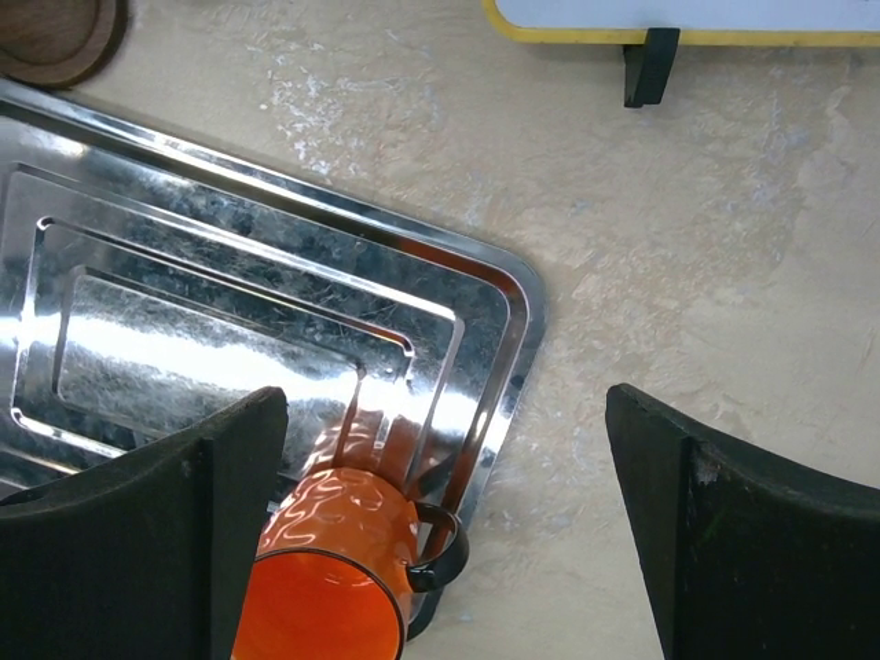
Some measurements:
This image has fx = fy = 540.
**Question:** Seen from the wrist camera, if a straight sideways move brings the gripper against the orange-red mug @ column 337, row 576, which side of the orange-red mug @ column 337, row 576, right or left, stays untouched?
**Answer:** Left

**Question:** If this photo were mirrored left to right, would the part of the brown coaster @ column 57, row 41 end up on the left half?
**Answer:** No

